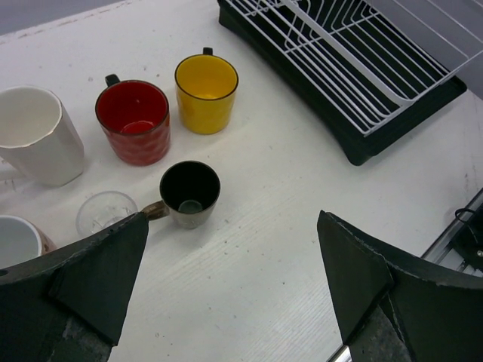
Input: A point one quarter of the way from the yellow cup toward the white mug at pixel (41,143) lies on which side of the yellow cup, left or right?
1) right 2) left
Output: 2
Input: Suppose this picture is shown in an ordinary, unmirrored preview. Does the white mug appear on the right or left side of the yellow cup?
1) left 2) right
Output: 1
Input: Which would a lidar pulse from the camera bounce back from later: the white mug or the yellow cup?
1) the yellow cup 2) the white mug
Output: 1
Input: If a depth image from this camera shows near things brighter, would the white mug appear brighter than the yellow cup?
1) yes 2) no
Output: 1
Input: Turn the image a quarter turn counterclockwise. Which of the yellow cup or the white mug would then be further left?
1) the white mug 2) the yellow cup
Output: 2
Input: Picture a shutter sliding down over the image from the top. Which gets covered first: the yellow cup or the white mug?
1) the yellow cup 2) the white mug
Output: 1
